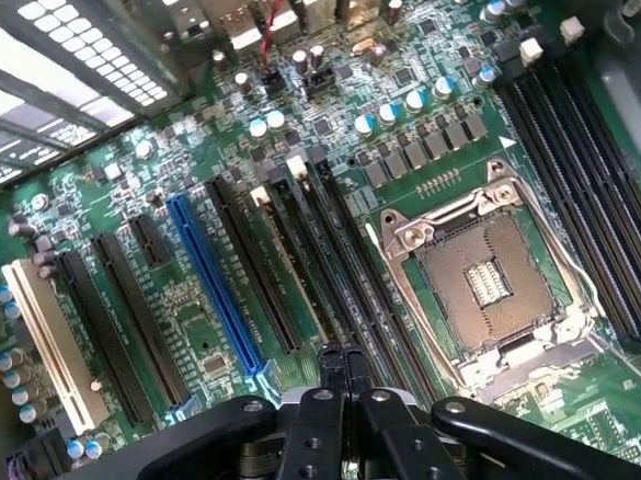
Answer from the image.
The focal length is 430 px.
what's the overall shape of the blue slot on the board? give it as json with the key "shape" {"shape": "long thin rectangle"}
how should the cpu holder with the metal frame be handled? go gently with the lever and frame, and don't touch the delicate contacts in the middle.
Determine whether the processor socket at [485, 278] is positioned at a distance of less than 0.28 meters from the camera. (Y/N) Y
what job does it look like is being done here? it looks like a gripper is being used to work on a computer motherboard, maybe to assemble or take it apart.
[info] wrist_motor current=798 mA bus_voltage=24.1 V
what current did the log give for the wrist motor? 798 mA
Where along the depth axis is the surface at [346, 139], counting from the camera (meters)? 0.207 meters
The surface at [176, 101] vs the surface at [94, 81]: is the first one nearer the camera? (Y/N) N
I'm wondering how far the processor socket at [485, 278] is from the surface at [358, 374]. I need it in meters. 0.099 meters
